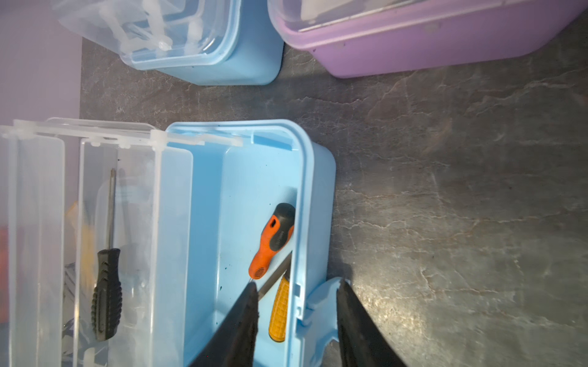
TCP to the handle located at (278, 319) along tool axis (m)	0.052
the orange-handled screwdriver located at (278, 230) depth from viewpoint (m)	0.173
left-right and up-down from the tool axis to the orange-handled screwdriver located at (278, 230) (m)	left by 0.014 and down by 0.025
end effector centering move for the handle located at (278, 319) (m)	left by 0.015 and down by 0.102
